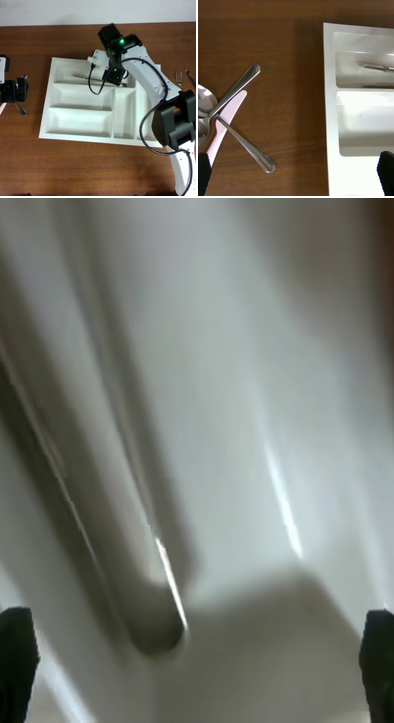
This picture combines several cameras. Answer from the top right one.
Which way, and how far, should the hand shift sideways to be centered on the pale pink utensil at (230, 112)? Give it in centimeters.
10.7 cm left, more or less.
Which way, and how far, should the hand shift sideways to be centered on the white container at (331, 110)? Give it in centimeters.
5.4 cm right, more or less.
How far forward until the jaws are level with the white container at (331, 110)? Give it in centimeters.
About 15.8 cm along the axis.
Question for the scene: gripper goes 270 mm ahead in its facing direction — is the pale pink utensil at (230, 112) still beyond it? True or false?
false
